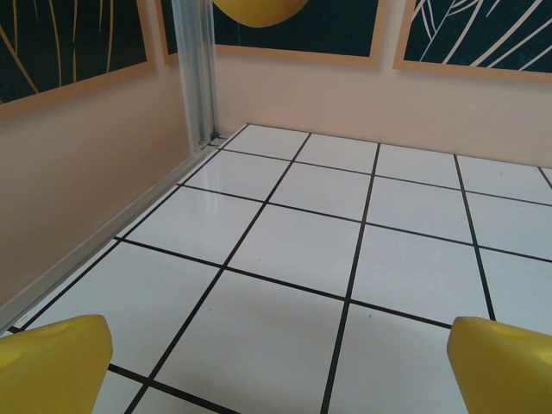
- Which has the larger depth value, pixel <165, 287> or pixel <182, 79>?
- pixel <182, 79>
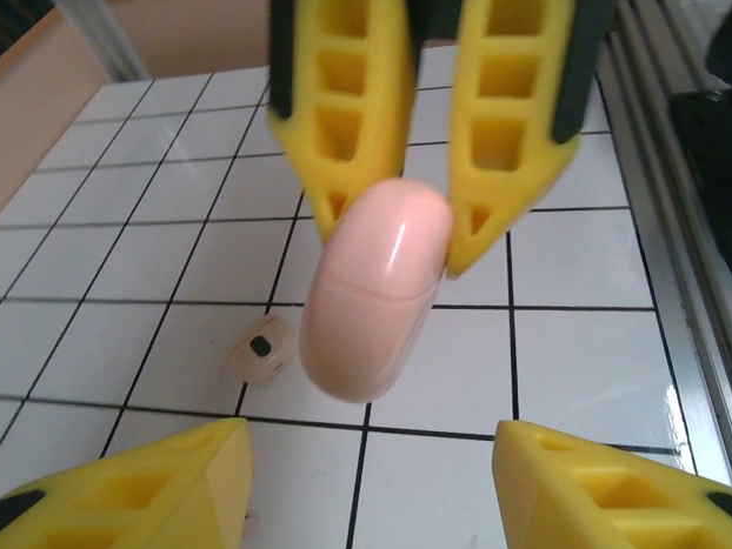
- Which has the larger depth value, pixel <585, 276> or pixel <328, 374>?
- pixel <585, 276>
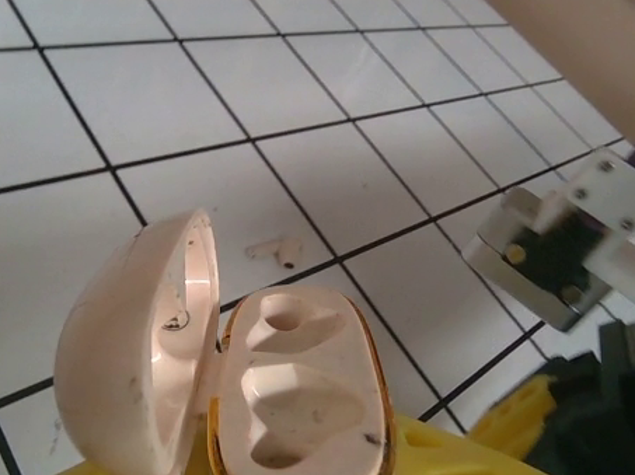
- Which has the larger depth value, pixel <311, 321> or pixel <477, 77>?
- pixel <477, 77>
